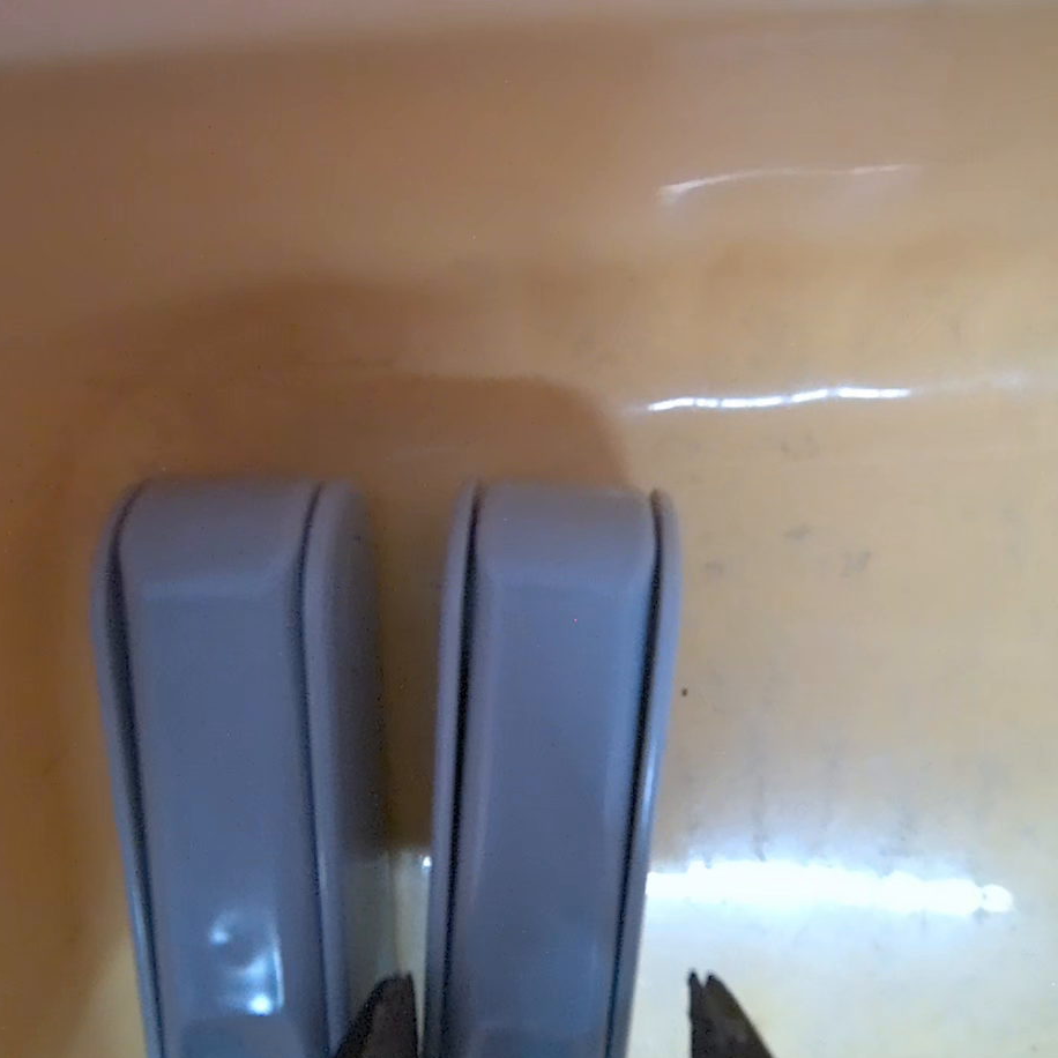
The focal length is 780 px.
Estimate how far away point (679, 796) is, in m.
0.13
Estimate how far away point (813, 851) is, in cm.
12.9
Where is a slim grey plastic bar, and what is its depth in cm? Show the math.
Pixel: (559, 603)
Opposite edges: (429, 886), (644, 897)
Apparent size = sqrt((644 - 429)^2 + (897 - 886)^2) = 215 px
True size: about 2.6 cm
Depth = focal length * true size / apparent size = 780 * 2.6 / 215 = 9.4 cm
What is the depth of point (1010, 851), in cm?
12.9
